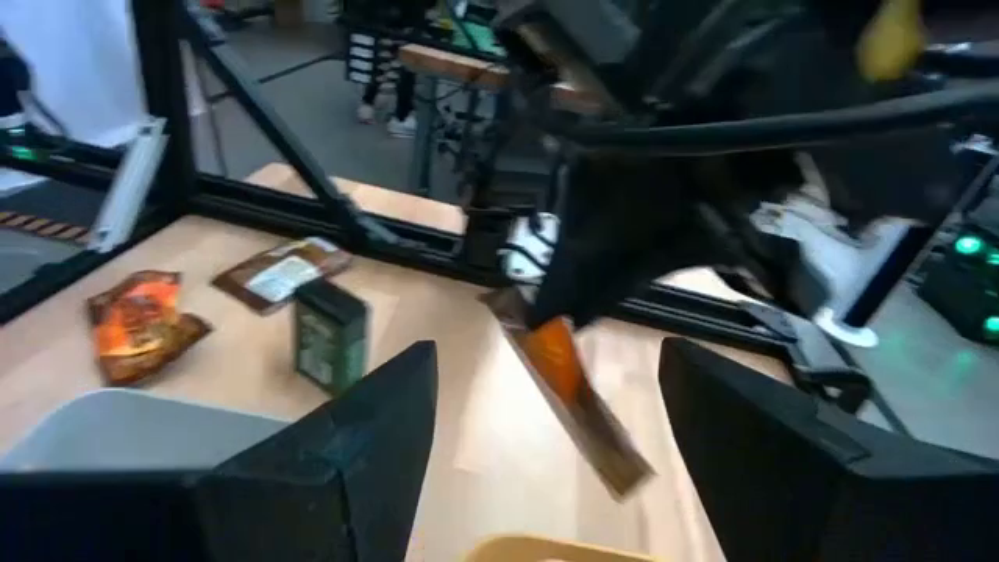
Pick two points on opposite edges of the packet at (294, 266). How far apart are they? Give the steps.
Real span ≈ 12.1 cm
Edges: (237, 297), (335, 245)
Span in pixels = √((335 - 237)² + (297 - 245)²) = 111 px
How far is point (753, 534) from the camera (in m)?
0.07
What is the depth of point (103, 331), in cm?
40.2
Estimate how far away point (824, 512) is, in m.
0.06
